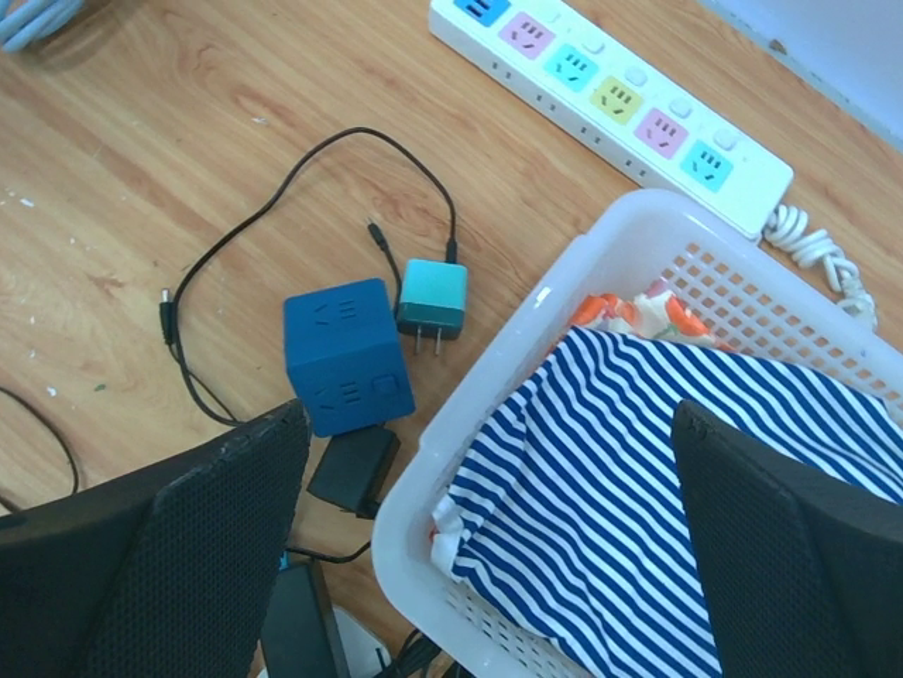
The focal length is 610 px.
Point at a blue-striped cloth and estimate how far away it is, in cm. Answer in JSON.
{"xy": [656, 468], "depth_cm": 35.8}
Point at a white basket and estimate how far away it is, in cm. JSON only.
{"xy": [584, 260], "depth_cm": 32.6}
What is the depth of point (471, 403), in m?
0.292
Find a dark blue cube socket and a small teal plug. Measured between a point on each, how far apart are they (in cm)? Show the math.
Dark blue cube socket: at (346, 355), depth: about 31.0 cm
Small teal plug: at (433, 297), depth: about 38.6 cm
Offset across the image: about 4.9 cm
Depth offset = 38.6 - 31.0 = 7.6 cm
Distance = sqrt(offset across the image^2 + depth offset^2) = sqrt(4.9^2 + 7.6^2) = 9.0 cm
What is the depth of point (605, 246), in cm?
33.3
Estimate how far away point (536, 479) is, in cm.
34.1
